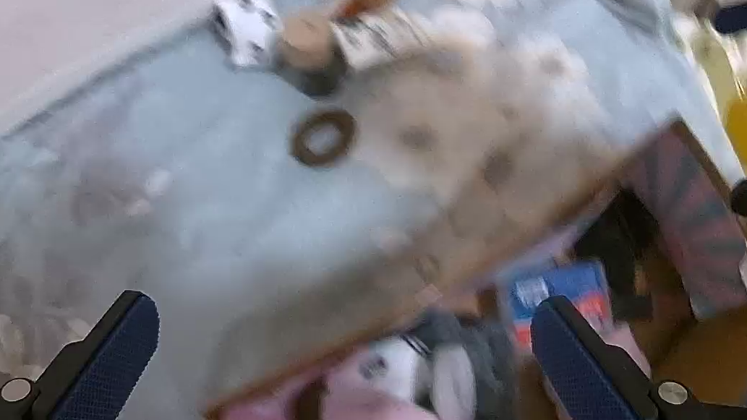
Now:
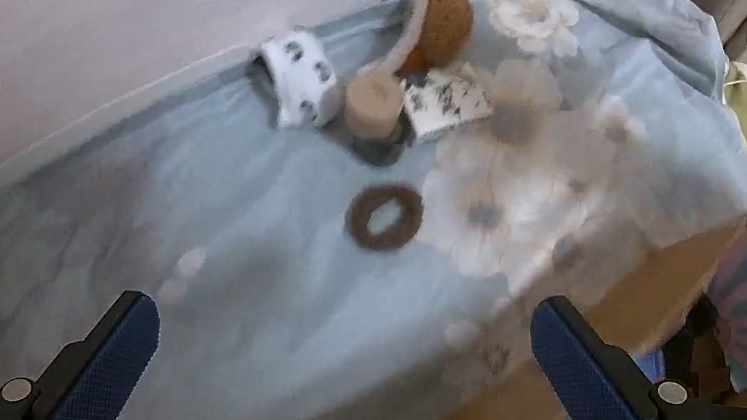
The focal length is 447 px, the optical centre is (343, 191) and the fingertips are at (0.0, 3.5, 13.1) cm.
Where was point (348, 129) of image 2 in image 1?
[291, 66]
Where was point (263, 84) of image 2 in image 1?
[221, 32]
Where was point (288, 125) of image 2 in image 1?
[242, 66]
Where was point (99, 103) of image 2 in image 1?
[82, 54]
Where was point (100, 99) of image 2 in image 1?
[83, 51]
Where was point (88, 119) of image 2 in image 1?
[74, 69]
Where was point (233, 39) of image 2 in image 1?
out of view
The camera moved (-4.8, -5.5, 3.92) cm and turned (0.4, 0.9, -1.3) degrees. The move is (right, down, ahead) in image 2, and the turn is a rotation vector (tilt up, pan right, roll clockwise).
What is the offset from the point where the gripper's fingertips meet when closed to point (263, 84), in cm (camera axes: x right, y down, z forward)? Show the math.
Match in image 1: (221, 32)
Lens distortion: too large to triangulate
Depth by eye ≈ 32.3 cm
Right of the camera ≈ -5.9 cm
Down from the camera ≈ -8.0 cm
Offset = (right, down, depth) − fingertips = (-5.9, -8.0, 32.3) − (0.0, 3.5, 13.1) = (-5.9, -11.5, 19.2) cm
Between the fingers? no
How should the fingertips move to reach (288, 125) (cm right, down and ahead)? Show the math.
Match in image 1: (242, 66)
Lens distortion: too large to triangulate
Depth by eye ≈ 30.8 cm
Right of the camera = (x − centre x) × depth / focal length = (288 − 343) × 30.8 / 447 = -3.8 cm
Down from the camera = (y − centre y) × depth / focal length = (125 − 191) × 30.8 / 447 = -4.5 cm
Offset = (right, down, depth) − fingertips = (-3.8, -4.5, 30.8) − (0.0, 3.5, 13.1) = (-3.8, -8.0, 17.7) cm
Between the fingers? no
